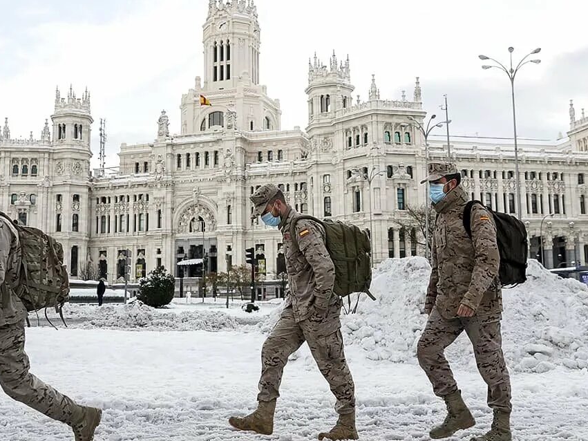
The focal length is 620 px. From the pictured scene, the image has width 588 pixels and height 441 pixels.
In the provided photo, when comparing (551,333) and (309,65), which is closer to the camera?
(551,333)

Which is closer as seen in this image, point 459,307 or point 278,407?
point 459,307

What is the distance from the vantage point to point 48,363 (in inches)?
419

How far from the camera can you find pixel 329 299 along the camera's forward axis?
566 centimetres

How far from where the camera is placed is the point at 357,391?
27.7ft

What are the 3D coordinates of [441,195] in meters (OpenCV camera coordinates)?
(1.39, -0.24, 6.01)

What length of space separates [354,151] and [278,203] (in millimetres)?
62942

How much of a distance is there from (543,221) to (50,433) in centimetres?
7390

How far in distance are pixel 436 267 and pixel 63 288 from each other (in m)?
3.42

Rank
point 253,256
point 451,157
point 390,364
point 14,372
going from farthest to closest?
point 451,157 > point 253,256 > point 390,364 > point 14,372

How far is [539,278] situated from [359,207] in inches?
2163

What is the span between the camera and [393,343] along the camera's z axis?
11.4 meters

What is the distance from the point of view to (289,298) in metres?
6.04

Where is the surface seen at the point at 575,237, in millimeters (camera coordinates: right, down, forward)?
(32538, 1973, 74700)

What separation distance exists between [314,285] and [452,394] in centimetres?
167

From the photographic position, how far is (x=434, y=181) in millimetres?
6035

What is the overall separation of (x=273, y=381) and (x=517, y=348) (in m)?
6.28

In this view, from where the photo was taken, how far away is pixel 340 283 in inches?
227

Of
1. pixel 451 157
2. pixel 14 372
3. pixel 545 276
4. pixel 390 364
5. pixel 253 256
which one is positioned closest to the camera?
pixel 14 372

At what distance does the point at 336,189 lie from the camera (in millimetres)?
70101

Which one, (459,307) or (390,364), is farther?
(390,364)

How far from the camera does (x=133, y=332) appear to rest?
15.3 meters

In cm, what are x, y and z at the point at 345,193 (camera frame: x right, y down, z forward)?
(558, -300, 6916)
